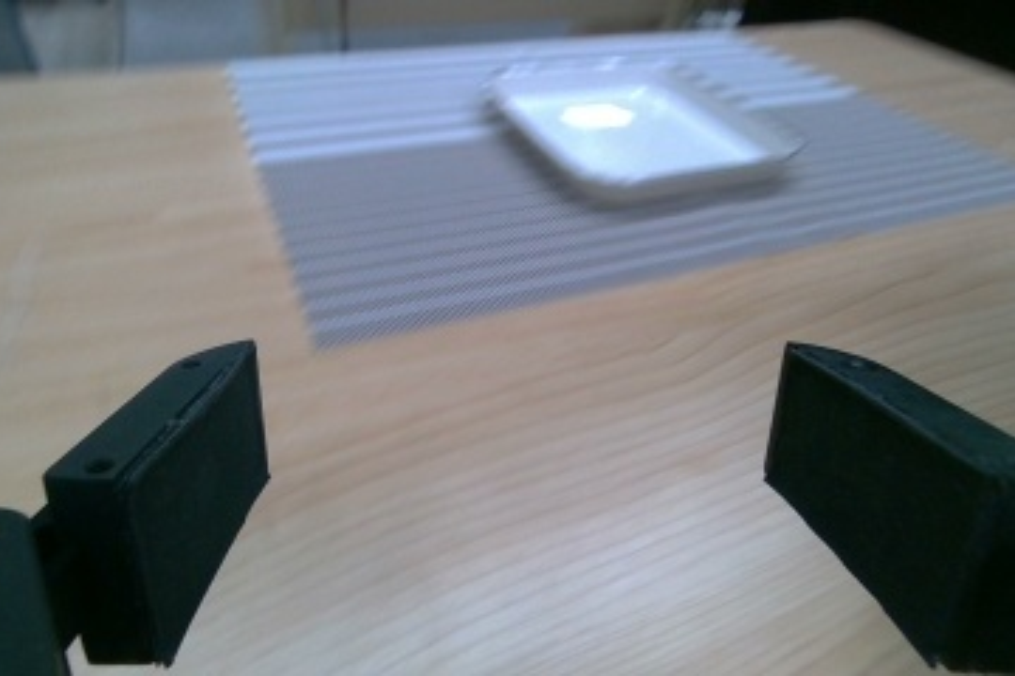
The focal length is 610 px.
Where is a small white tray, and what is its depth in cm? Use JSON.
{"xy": [647, 139], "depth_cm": 37.6}
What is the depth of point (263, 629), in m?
0.154
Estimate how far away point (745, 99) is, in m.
0.442
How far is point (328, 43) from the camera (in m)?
1.577
